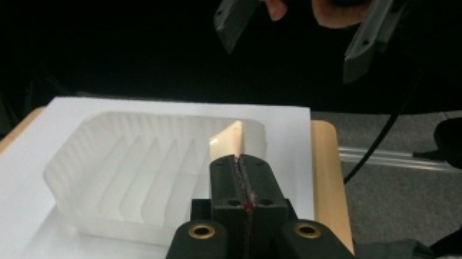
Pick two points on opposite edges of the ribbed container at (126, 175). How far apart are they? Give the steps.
Actual size ≈ 16.3 cm
Edges: (126, 239), (144, 113)
Size in the image = √((144 − 126)² + (239 − 113)²) = 127 px
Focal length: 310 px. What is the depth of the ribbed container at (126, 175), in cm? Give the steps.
Depth = focal length × actual size ÷ size in the image = 310 × 16.3 ÷ 127 = 39.8 cm
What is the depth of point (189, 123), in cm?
39.8
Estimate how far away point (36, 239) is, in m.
0.38
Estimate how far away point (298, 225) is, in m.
0.08
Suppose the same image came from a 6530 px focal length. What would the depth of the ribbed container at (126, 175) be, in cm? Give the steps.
Depth = focal length × actual size ÷ size in the image = 6530 × 16.3 ÷ 127 = 838.1 cm
